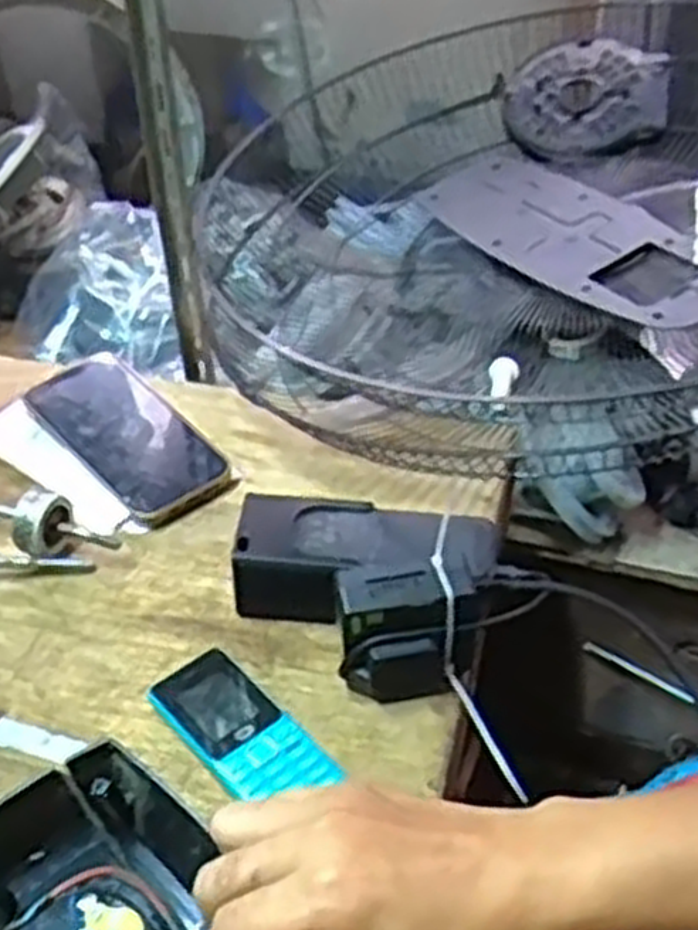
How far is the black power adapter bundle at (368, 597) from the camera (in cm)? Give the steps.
Opposite edges: (234, 599), (493, 599)
True size ~ 15.5 cm
Apparent size = 493 - 234 = 259 px
Focal length ~ 1100 px
Distance = focal length * true size / apparent size = 1100 * 15.5 / 259 = 65.8 cm
